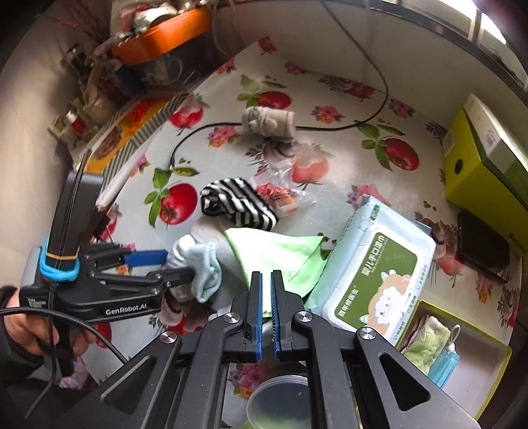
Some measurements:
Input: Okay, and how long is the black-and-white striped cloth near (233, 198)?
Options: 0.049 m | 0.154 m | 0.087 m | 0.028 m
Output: 0.087 m
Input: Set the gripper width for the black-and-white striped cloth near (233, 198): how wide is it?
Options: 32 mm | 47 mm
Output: 47 mm
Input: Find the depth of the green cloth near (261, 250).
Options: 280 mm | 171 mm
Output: 171 mm
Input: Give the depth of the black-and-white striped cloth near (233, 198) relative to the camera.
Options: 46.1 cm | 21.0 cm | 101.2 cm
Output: 21.0 cm
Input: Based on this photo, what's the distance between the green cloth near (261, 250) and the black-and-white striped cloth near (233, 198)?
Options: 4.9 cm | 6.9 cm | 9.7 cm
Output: 6.9 cm
